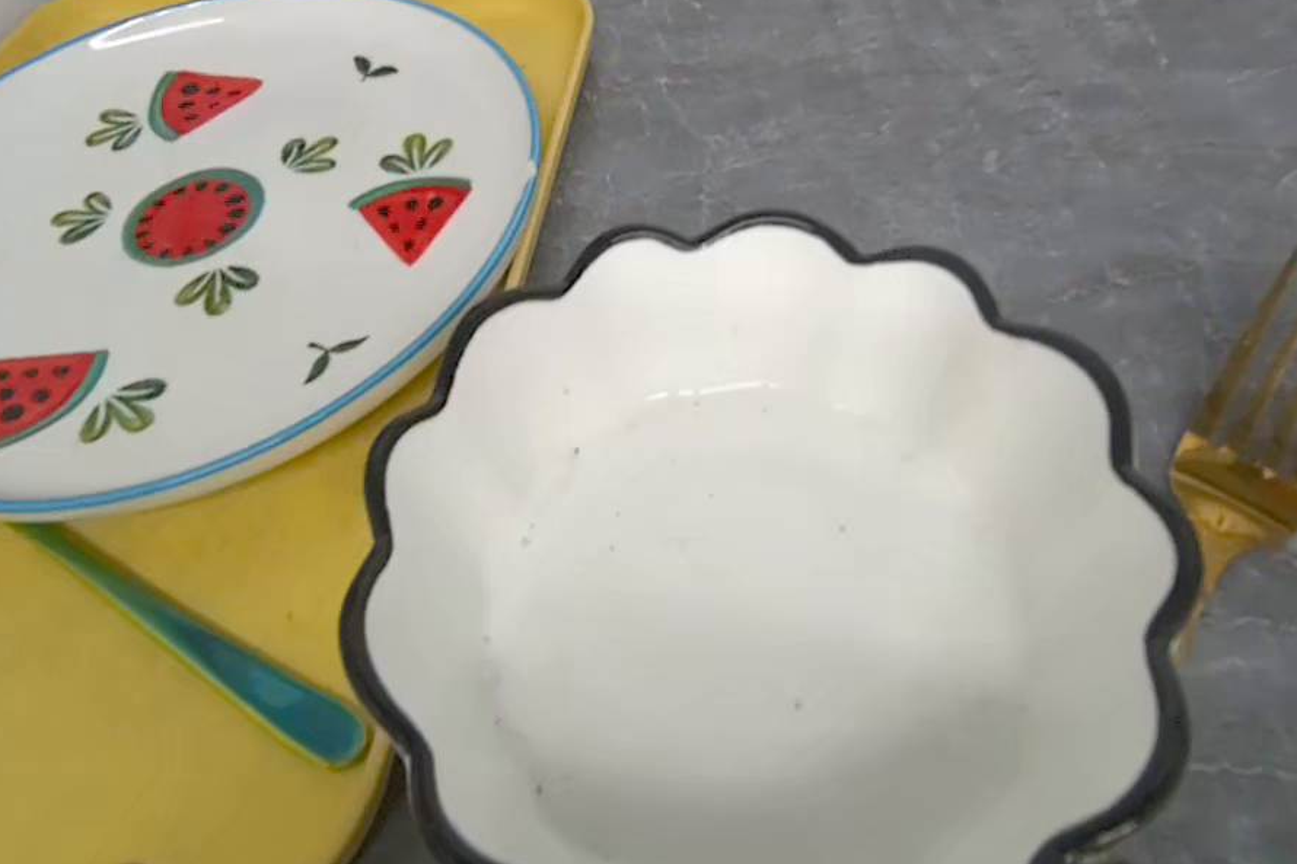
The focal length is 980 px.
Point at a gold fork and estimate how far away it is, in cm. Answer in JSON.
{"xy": [1248, 455], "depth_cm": 21.6}
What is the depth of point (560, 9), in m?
0.349
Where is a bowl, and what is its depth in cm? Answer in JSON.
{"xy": [771, 601], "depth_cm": 19.7}
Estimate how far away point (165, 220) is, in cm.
29.3
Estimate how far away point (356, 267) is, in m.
0.270
